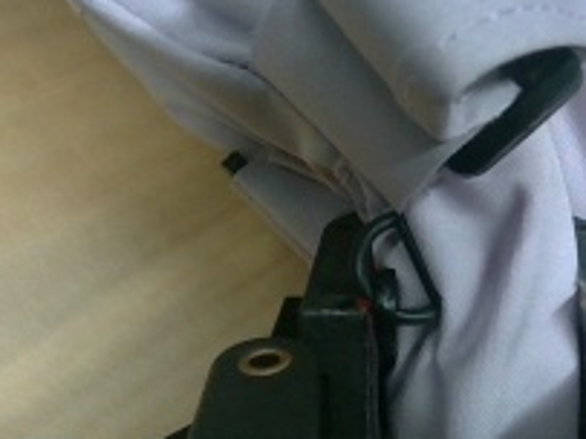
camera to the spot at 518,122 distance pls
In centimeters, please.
7.6
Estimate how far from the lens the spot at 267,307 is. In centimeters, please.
16.1
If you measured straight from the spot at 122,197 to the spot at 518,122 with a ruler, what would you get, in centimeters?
11.8
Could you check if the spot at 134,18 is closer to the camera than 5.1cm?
Nope
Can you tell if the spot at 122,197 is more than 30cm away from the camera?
Nope
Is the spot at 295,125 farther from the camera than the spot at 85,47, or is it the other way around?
spot at 85,47
